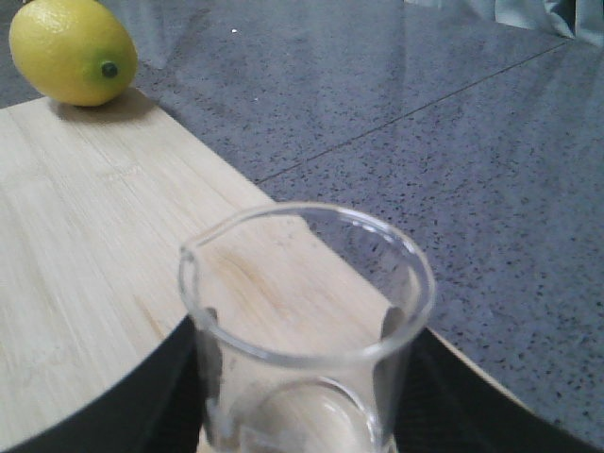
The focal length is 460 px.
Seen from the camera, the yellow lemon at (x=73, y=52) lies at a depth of 25.7 centimetres.
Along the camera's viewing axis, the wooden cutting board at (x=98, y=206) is 21.6 centimetres out.
